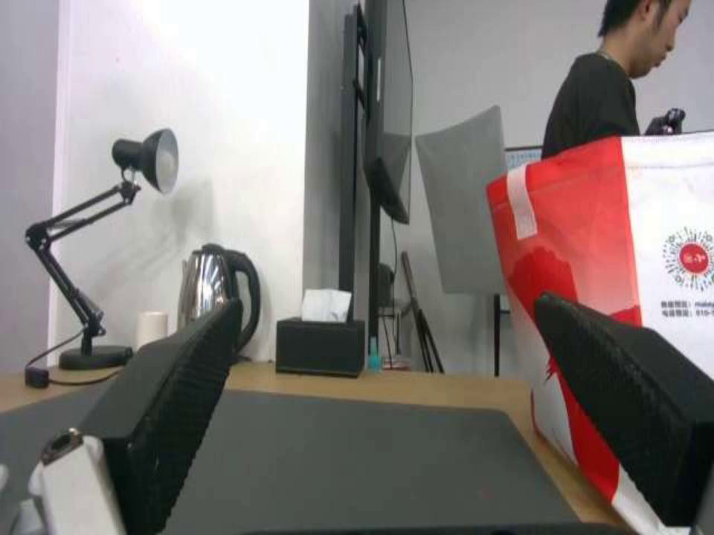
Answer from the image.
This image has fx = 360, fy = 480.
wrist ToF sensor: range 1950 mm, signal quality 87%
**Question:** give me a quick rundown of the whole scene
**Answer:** A tabletop with a dark grey mat is seen between two black ridged gripper fingers, with a black desk lamp, a shiny kettle and a black tissue box toward the back. A large red and white bag stands on the right. Behind it, a person in a black top is looking down, and there's a wall-mounted screen in the background.

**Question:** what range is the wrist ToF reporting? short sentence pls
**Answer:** The wrist ToF is reporting a range of 1950 mm.

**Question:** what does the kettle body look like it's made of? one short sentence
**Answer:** It looks like polished metal.

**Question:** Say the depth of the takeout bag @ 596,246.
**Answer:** 34.8 cm

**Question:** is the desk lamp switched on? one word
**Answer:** No

